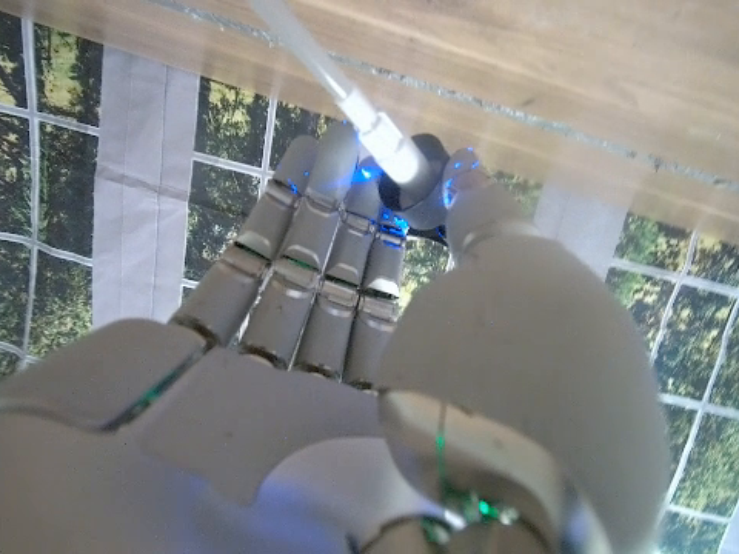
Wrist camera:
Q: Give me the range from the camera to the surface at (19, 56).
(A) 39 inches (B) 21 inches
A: B
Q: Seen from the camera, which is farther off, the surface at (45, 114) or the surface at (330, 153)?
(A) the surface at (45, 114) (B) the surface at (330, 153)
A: A
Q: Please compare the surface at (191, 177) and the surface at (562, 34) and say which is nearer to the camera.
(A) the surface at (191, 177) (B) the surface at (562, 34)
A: B
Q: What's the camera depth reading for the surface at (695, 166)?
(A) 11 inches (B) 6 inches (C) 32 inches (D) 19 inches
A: A
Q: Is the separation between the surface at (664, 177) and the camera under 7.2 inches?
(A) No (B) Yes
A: A
